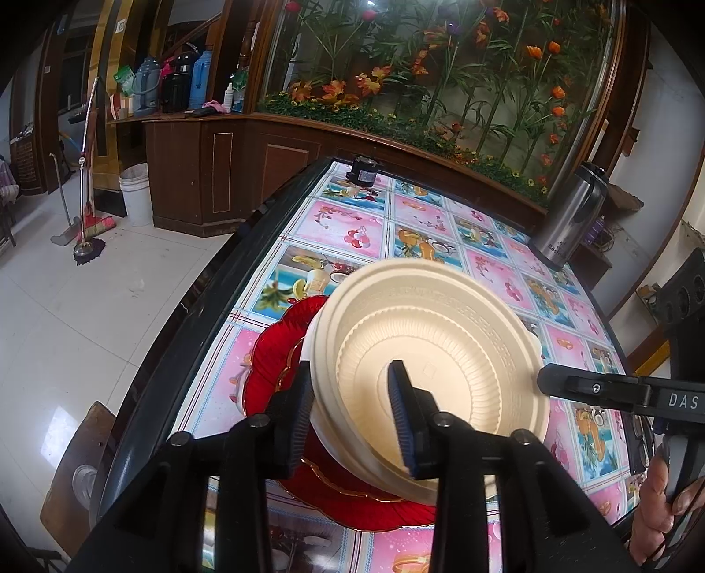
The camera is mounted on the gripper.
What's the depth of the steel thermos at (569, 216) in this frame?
Approx. 49 cm

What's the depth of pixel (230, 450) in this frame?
Approx. 6 cm

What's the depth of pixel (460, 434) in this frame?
Approx. 7 cm

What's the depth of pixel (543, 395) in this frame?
Approx. 12 cm

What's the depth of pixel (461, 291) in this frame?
Approx. 17 cm

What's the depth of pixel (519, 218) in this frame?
Approx. 128 cm

